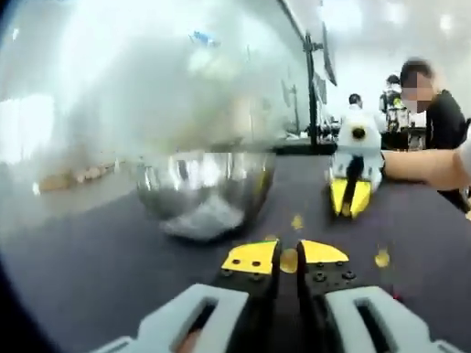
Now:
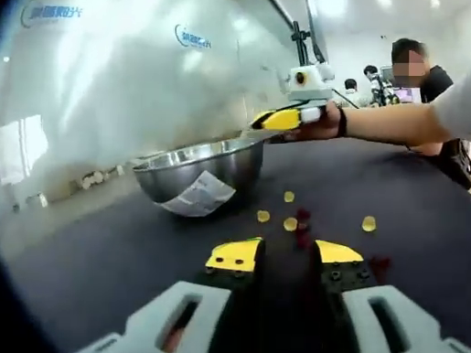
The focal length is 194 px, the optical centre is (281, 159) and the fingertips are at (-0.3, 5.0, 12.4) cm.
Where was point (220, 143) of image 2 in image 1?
[227, 153]
